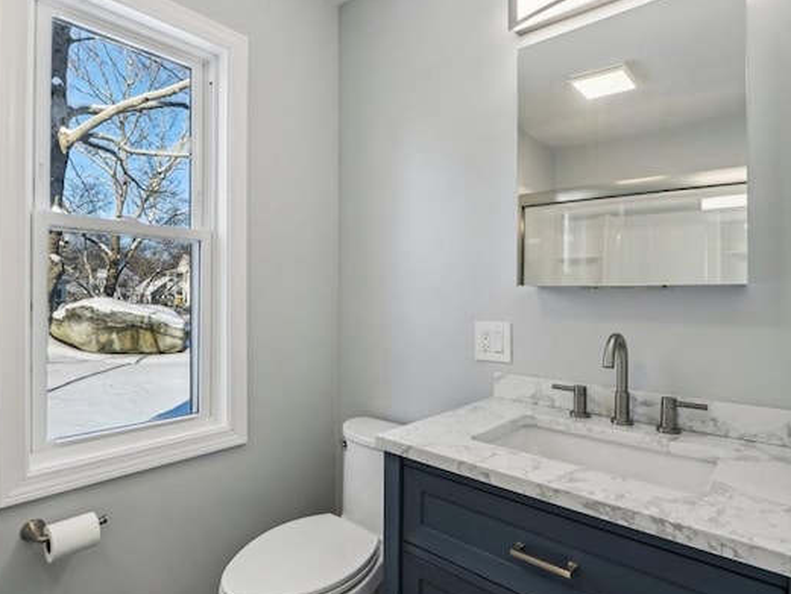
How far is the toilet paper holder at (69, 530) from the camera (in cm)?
124.4
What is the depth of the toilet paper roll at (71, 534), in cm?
124.0
